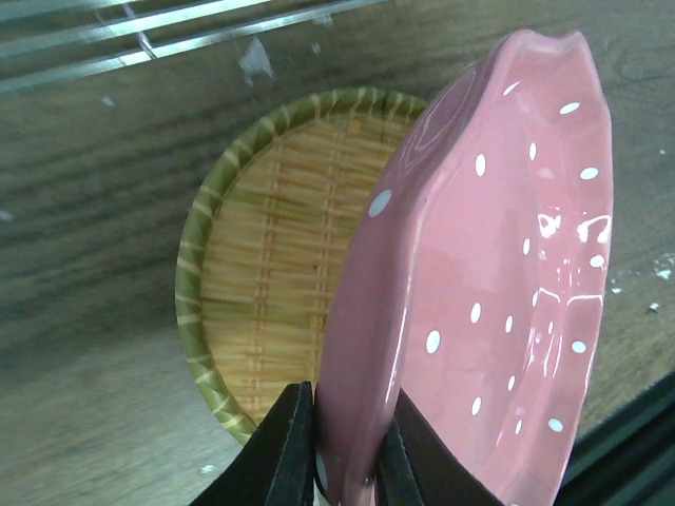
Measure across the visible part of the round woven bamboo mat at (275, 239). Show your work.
Physical span ≈ 14.1 cm
Edges: (209, 407), (334, 91)
Apparent span = √((334 - 209)² + (407 - 91)²) = 340 px
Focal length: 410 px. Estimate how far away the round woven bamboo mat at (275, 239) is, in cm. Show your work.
Distance from the camera = focal length · physical span / apparent span = 410 · 14.1 / 340 = 17.0 cm
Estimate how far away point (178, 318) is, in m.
0.159
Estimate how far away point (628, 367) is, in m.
0.266
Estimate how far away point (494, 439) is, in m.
0.164
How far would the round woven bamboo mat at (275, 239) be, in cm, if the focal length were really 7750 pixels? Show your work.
Distance from the camera = focal length · physical span / apparent span = 7750 · 14.1 / 340 = 321.4 cm
